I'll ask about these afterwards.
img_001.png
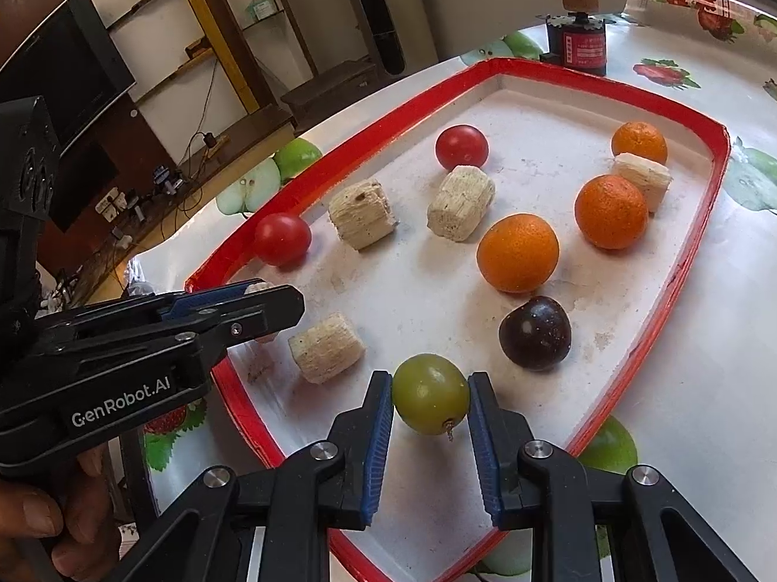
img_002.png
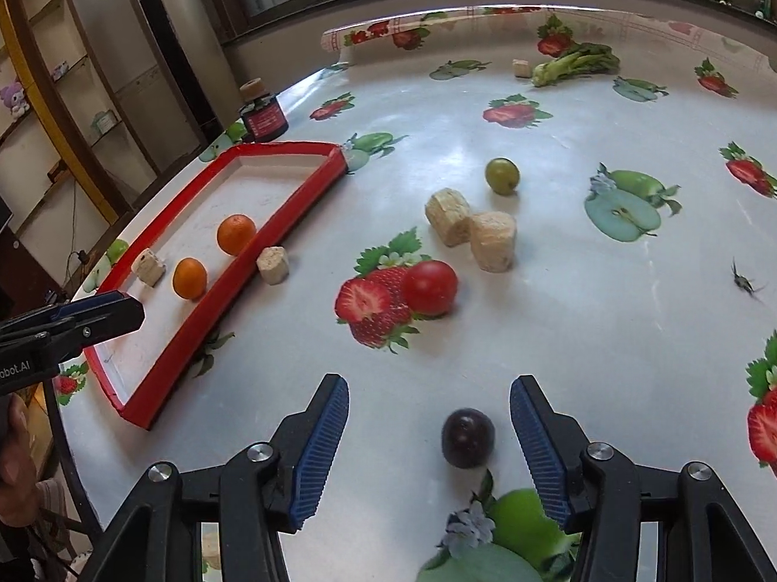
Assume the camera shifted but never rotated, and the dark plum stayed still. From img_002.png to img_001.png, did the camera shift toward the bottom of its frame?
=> yes
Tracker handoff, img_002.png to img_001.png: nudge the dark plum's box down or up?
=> up
